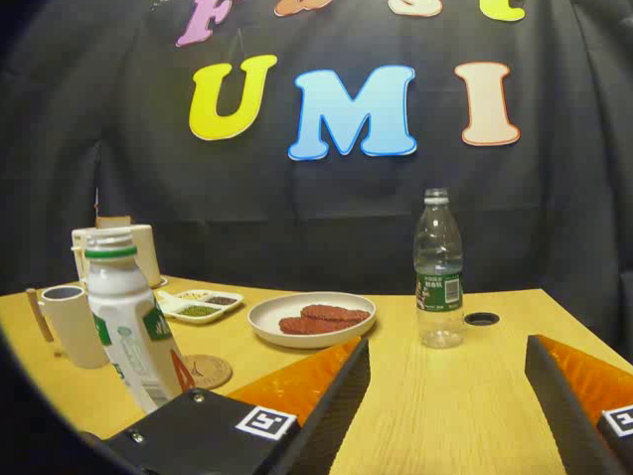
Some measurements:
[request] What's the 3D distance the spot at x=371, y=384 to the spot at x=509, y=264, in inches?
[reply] The distance is about 23.2 inches.
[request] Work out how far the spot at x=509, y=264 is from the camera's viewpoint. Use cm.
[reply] Estimated at 70.4 centimetres.
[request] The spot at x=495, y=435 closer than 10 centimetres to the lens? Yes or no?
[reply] no
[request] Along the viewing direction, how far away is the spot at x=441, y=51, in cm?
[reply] The depth is 73.3 centimetres.
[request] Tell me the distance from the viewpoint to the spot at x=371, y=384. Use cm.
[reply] It's about 30.8 centimetres away.
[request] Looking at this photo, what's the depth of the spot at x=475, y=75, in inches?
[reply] Its depth is about 27.7 inches.
